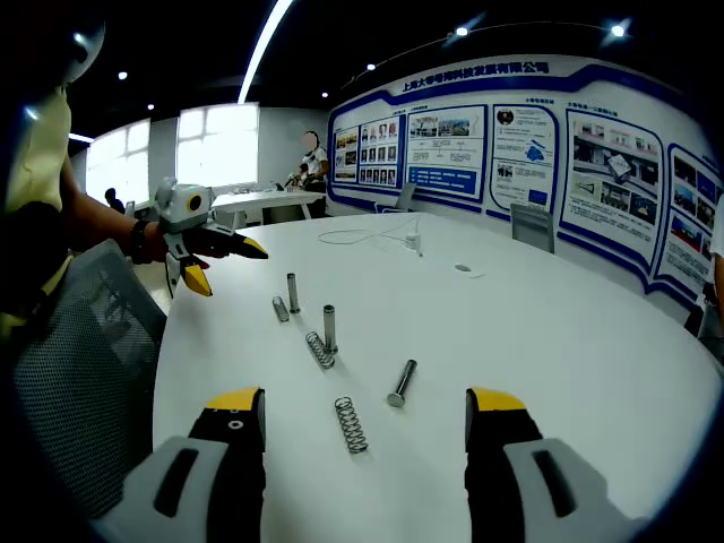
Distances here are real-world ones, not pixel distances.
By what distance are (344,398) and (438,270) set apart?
37.8cm

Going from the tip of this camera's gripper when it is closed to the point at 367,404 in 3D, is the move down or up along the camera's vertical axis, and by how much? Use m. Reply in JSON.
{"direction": "down", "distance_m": 0.051}

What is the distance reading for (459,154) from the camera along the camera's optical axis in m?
2.118

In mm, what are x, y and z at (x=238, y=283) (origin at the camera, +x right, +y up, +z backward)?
(-243, -5, -410)

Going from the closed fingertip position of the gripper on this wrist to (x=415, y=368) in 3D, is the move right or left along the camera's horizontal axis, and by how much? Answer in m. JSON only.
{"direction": "right", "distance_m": 0.050}

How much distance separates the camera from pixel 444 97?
1992 mm

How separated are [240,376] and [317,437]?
0.109 meters

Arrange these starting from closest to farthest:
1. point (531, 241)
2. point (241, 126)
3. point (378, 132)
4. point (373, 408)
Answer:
point (373, 408)
point (531, 241)
point (378, 132)
point (241, 126)

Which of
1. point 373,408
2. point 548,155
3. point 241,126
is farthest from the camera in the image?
point 241,126

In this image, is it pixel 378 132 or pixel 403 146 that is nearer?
pixel 403 146

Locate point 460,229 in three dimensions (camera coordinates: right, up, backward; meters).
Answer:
(0.412, 0.225, -0.964)

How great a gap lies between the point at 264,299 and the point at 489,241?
79.7 cm

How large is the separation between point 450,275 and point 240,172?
4506 mm

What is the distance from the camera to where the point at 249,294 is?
374 mm

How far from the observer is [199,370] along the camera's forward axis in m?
0.207

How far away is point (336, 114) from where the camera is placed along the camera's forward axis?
3.852 meters

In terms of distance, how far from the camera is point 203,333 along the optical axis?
0.266 m

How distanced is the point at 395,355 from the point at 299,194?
2.501 meters

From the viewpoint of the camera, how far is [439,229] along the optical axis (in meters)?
0.925

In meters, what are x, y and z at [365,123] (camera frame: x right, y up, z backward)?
(0.000, 2.523, -3.249)

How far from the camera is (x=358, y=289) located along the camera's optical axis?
1.344 feet

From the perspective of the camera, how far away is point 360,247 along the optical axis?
63.7 centimetres

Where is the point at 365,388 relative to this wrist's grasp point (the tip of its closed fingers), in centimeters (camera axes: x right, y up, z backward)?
(-0.4, -4.3, -9.1)

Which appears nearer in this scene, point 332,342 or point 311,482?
point 311,482

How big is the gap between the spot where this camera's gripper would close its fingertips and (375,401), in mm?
92

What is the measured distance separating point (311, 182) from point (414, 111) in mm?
1597

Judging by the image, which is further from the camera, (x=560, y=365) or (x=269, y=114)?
(x=269, y=114)
